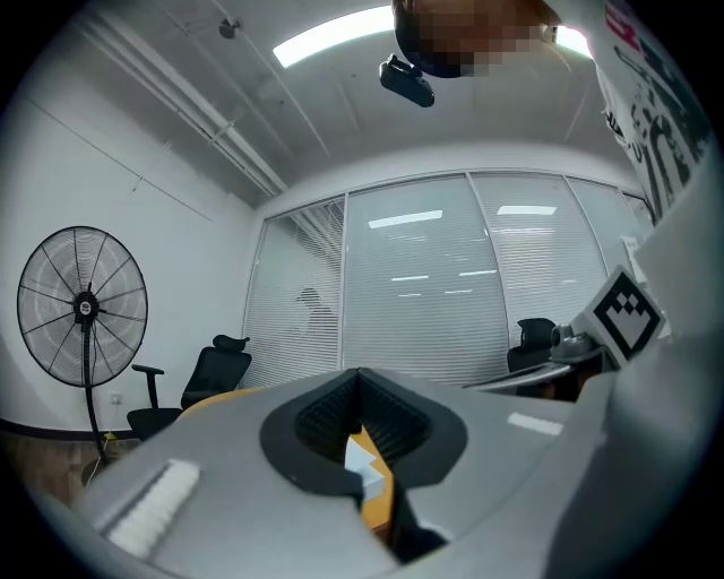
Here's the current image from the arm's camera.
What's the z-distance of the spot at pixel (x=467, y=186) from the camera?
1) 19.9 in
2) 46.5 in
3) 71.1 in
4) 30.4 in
2) 46.5 in
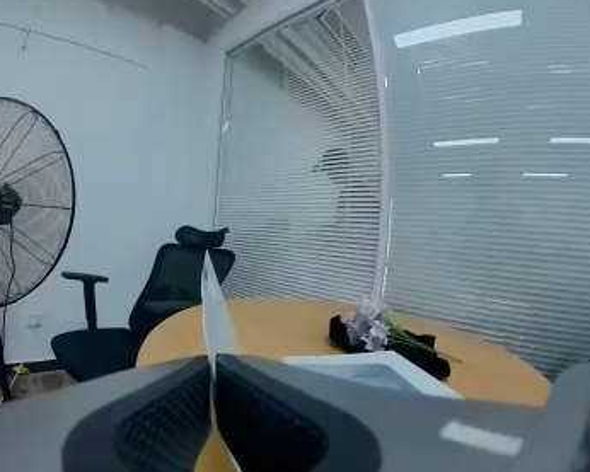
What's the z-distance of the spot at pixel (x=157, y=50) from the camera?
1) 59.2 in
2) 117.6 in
1) 59.2 in
